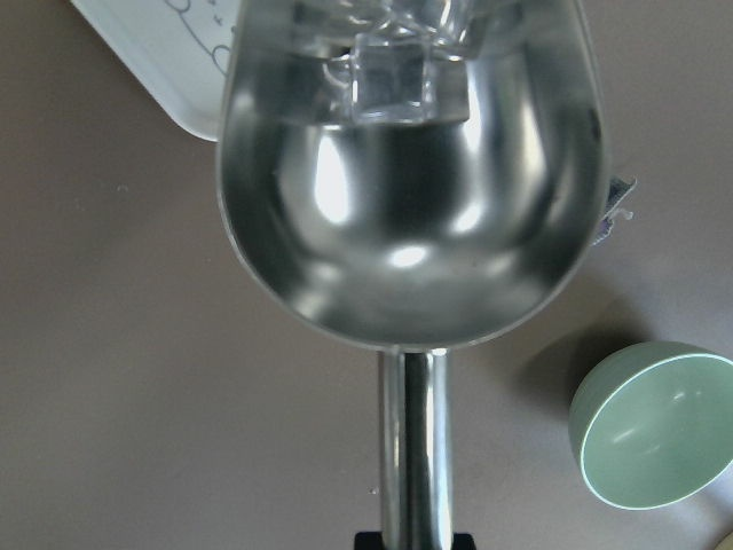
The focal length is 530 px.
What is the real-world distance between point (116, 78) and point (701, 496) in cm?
57.4

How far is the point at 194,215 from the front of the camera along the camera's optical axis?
0.322 m

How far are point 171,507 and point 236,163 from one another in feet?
1.170

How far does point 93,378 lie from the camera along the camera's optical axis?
13.86 inches

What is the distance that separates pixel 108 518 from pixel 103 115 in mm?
293

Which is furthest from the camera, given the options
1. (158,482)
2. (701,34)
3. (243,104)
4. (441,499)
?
(158,482)

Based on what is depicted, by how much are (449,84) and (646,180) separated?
0.279 meters

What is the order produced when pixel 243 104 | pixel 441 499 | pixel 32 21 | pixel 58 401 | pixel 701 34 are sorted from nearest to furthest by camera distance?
pixel 441 499 < pixel 243 104 < pixel 32 21 < pixel 701 34 < pixel 58 401

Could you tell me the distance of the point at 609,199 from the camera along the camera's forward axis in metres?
0.342

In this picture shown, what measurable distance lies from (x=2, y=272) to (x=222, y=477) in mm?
205

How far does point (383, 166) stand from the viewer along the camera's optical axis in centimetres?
12.9

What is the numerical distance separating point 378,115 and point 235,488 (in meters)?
0.354

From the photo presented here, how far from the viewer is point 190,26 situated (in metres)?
0.283

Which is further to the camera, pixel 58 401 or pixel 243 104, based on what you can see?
pixel 58 401

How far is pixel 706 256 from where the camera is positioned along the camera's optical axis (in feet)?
1.265

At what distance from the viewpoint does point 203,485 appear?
39.7 cm

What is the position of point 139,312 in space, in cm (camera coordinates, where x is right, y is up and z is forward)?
(-14.7, -2.5, 34.0)

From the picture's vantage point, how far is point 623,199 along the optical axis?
1.179 feet

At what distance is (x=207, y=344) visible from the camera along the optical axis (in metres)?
0.354

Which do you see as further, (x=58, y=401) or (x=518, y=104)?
(x=58, y=401)

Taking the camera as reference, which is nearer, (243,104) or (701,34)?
(243,104)

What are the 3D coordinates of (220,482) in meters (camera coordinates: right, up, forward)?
(-0.111, -0.158, 0.398)

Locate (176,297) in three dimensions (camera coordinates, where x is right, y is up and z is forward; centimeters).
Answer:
(-12.2, -1.5, 34.0)
